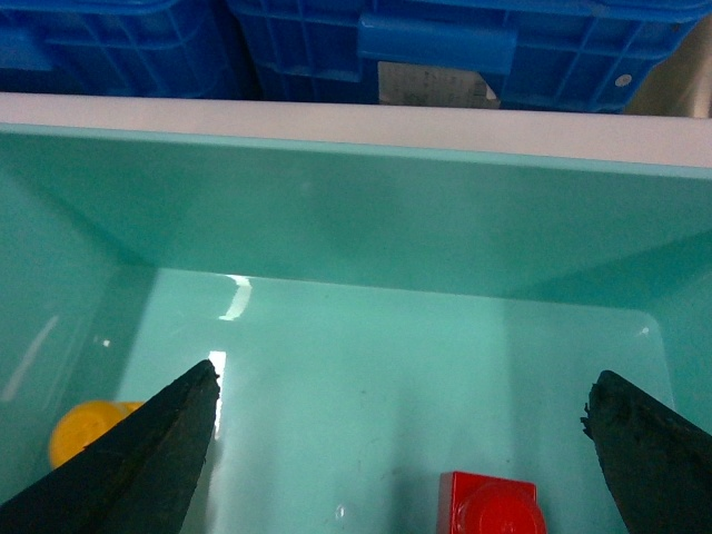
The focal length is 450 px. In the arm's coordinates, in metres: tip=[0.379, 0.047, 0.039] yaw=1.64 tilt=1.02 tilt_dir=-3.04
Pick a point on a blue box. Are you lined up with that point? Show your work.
Blue box: at (300, 45)
Where the gripper would land if lowered straight down: (396, 446)
Gap right in the image ≈ -0.066 m
Gap up in the image ≈ 0.274 m
Image right, in the arm's axes = (cos(yaw), sin(yaw)) = (cos(1.64), sin(1.64)) = (-0.069, 0.998)
Image up, in the arm's axes = (-sin(yaw), cos(yaw)) = (-0.998, -0.069)
Move = gap right × image right + gap up × image up = -0.066 × (-0.069, 0.998) + 0.274 × (-0.998, -0.069) = (-0.269, -0.085) m
Goal = tip + move = (0.379, 0.047) + (-0.269, -0.085) = (0.110, -0.038) m
Length of the move = √((-0.269)² + (-0.085)²) = 0.282 m
Lined up (within 0.02 m)? 0.282 ≥ 0.02, so no
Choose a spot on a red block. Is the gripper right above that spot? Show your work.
Red block: at (490, 506)
Where the gripper would land if lowered straight down: (396, 446)
Gap right in the image ≈ 0.029 m
Gap up in the image ≈ -0.025 m
Image right, in the arm's axes = (cos(yaw), sin(yaw)) = (cos(1.64), sin(1.64)) = (-0.069, 0.998)
Image up, in the arm's axes = (-sin(yaw), cos(yaw)) = (-0.998, -0.069)
Move = gap right × image right + gap up × image up = 0.029 × (-0.069, 0.998) + (-0.025) × (-0.998, -0.069) = (0.023, 0.031) m
Goal = tip + move = (0.379, 0.047) + (0.023, 0.031) = (0.402, 0.078) m
Length of the move = √(0.023² + 0.031²) = 0.039 m
Lined up (within 0.02 m)? 0.039 ≥ 0.02, so no
